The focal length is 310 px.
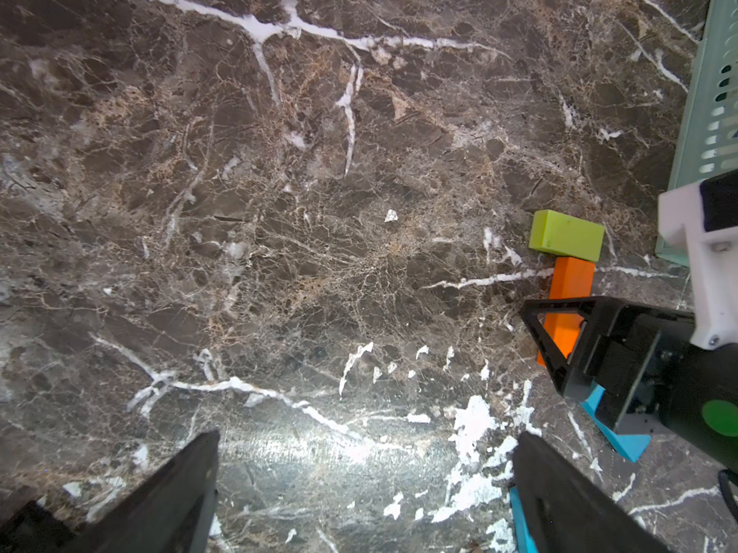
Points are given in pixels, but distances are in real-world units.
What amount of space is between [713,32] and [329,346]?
0.445 m

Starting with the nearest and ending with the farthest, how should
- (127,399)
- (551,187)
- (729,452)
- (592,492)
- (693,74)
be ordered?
1. (592,492)
2. (729,452)
3. (127,399)
4. (551,187)
5. (693,74)

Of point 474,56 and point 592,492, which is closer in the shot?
point 592,492

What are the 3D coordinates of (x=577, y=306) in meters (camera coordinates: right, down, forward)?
(0.148, 0.020, 0.220)

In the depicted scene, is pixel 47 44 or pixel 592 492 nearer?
pixel 592 492

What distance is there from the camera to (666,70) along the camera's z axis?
0.292 m

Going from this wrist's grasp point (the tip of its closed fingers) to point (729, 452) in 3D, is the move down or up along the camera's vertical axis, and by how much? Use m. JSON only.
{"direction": "down", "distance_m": 0.025}

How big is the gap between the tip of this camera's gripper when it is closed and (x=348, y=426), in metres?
0.150

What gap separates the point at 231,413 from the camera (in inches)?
8.33

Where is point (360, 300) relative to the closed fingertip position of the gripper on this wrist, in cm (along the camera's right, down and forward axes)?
(-0.6, -3.4, 13.5)

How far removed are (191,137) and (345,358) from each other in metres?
0.171

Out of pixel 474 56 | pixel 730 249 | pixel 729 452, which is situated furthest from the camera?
pixel 474 56

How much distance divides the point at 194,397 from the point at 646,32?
471 mm

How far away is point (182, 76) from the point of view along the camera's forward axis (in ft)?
0.625

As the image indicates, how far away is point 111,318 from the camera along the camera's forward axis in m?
0.189

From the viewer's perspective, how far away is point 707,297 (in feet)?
0.527

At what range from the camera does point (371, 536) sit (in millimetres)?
245

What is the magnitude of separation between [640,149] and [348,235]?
0.289m

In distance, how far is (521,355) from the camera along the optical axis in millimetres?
271

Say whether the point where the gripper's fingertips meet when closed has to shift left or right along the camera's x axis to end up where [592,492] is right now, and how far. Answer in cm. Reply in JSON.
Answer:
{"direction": "right", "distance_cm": 5.2}

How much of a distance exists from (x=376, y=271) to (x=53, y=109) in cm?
21.1

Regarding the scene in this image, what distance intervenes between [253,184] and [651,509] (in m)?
0.487

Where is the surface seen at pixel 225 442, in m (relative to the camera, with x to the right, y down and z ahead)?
(-0.099, 0.106, 0.212)

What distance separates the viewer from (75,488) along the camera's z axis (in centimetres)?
19.1

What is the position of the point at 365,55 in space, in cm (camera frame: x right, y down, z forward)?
(-0.3, -14.6, 21.9)

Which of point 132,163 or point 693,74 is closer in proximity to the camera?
point 132,163

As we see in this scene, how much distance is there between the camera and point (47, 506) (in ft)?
0.615
